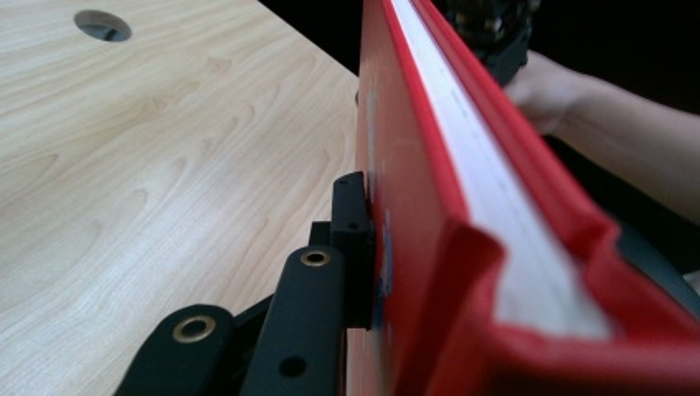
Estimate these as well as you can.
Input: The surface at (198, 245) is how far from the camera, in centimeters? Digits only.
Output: 29.0
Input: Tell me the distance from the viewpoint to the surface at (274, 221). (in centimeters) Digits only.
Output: 34.0
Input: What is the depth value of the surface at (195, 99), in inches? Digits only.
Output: 14.8
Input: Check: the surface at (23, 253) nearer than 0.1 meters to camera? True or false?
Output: false
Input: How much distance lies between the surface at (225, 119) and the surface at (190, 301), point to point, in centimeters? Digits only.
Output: 20.0
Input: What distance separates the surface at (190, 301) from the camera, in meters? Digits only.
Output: 0.262
